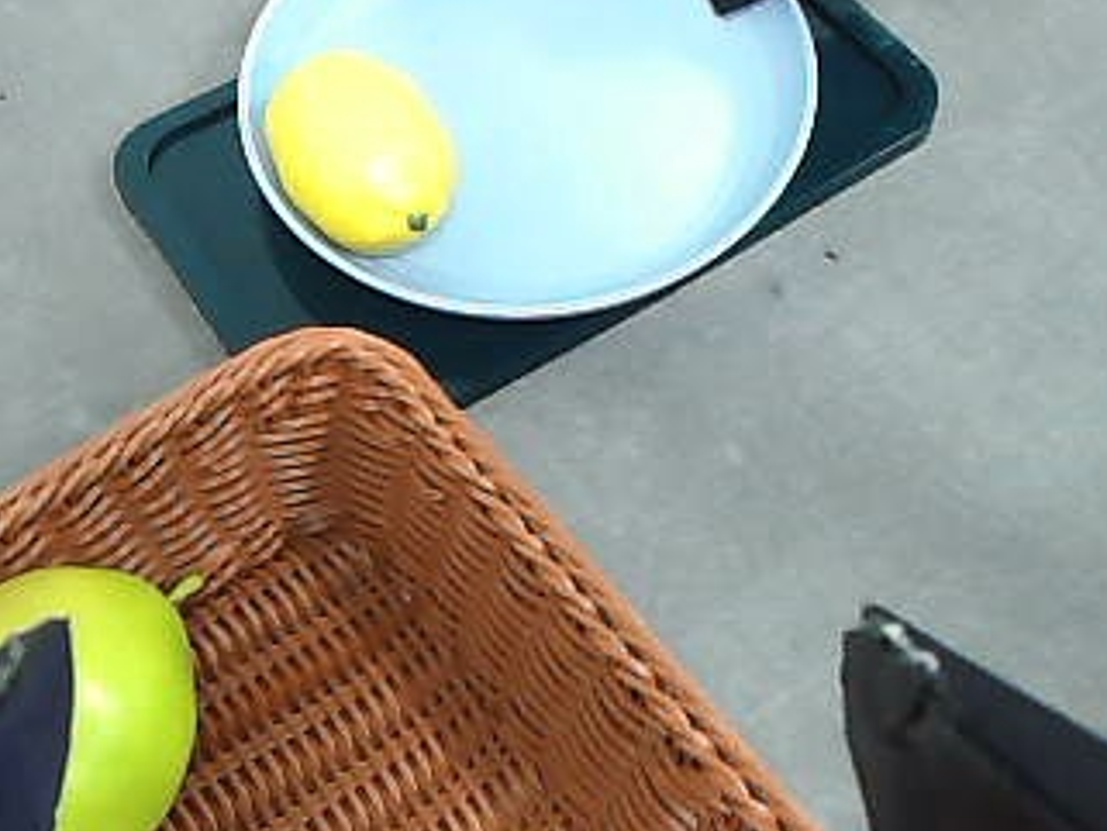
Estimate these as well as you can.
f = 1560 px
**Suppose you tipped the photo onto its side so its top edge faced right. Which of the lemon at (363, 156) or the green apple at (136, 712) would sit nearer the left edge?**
the green apple

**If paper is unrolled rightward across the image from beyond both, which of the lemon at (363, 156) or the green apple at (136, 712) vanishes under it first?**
the green apple

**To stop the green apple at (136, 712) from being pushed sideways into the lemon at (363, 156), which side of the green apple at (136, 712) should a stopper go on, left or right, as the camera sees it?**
right

